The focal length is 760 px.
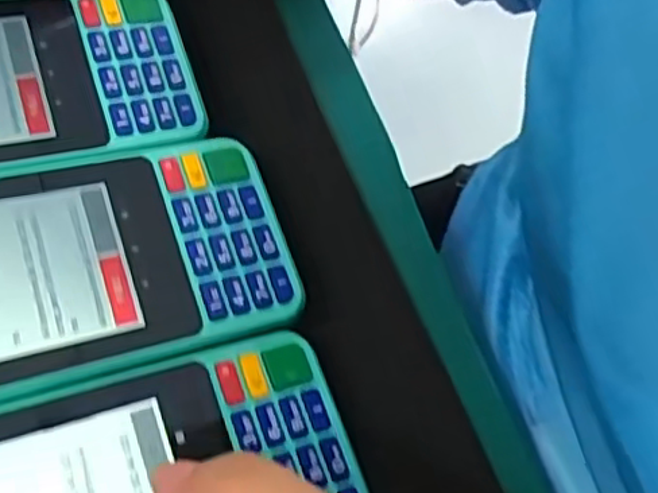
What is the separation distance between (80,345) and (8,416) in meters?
0.029

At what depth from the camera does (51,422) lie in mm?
217

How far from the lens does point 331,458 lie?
0.247m

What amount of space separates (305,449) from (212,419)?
0.031 metres

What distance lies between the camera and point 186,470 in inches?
7.35

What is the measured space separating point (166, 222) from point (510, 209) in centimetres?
18.3

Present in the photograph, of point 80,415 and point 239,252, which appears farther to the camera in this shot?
point 239,252

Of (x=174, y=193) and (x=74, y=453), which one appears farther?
(x=174, y=193)

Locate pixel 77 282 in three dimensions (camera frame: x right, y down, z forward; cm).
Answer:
(-8.0, 1.1, 23.6)

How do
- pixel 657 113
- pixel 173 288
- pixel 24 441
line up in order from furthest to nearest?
1. pixel 173 288
2. pixel 24 441
3. pixel 657 113

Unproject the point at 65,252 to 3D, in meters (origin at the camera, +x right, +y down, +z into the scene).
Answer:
(-0.085, 0.002, 0.238)

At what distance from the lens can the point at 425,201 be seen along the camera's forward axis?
1.725ft

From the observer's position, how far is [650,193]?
18.2 cm

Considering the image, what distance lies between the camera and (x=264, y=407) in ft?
0.804

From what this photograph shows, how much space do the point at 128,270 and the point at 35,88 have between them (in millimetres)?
78

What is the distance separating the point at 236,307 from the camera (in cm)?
25.2

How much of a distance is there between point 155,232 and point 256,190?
0.134ft

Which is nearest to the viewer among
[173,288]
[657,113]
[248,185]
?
[657,113]

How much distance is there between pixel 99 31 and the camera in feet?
0.910

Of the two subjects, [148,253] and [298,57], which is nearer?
[148,253]

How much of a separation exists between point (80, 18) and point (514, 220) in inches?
8.36

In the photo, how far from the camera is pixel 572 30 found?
205 mm

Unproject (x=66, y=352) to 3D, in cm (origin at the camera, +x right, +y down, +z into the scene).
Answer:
(-8.0, 3.2, 22.7)
